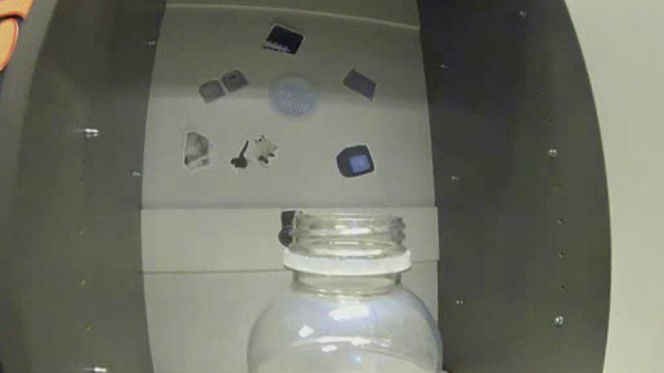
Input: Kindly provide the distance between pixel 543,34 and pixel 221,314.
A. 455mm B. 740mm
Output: A. 455mm
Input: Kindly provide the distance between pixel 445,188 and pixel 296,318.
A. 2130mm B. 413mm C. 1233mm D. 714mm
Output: B. 413mm
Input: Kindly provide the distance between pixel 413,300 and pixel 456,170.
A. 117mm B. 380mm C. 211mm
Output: B. 380mm
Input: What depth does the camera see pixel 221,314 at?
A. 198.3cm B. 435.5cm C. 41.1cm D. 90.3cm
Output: C. 41.1cm
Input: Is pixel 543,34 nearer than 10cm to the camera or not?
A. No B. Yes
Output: A. No
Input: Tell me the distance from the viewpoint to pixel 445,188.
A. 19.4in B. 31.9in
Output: A. 19.4in
